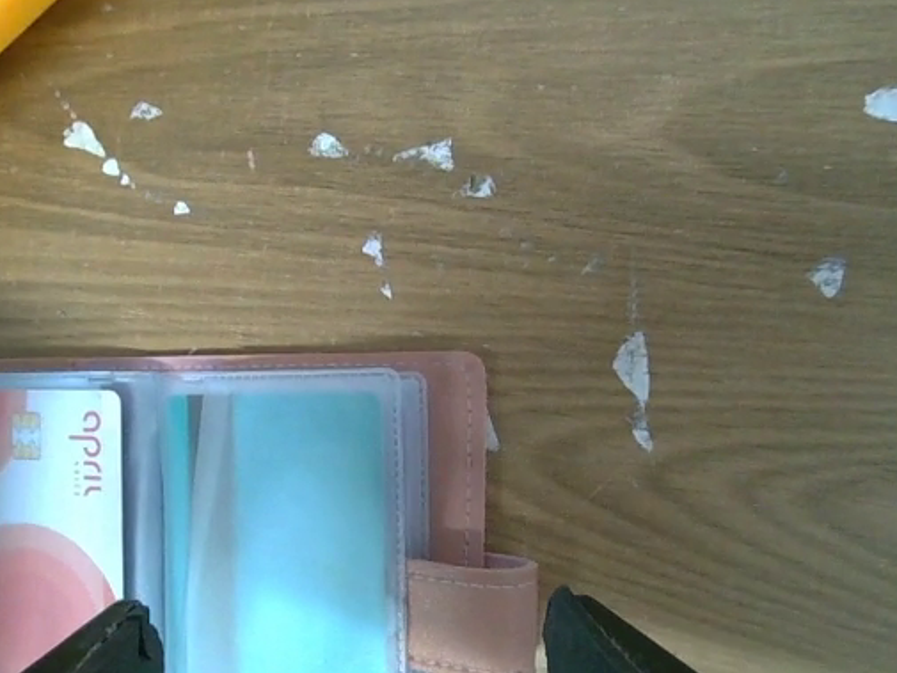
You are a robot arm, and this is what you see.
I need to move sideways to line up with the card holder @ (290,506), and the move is 0.5 inches left.
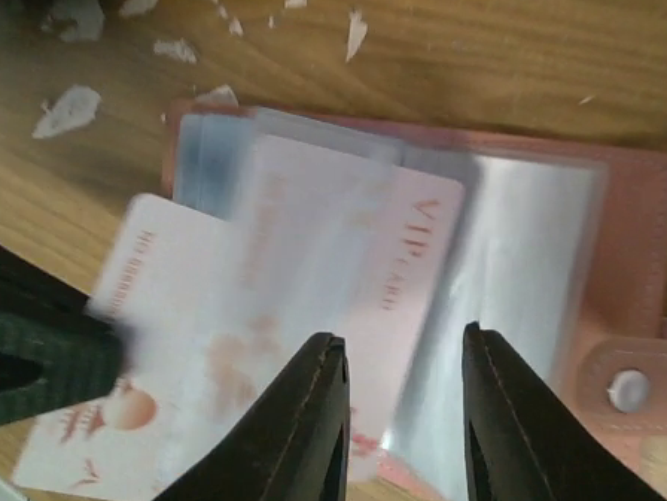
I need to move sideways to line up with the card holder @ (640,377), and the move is 2.0 inches right.
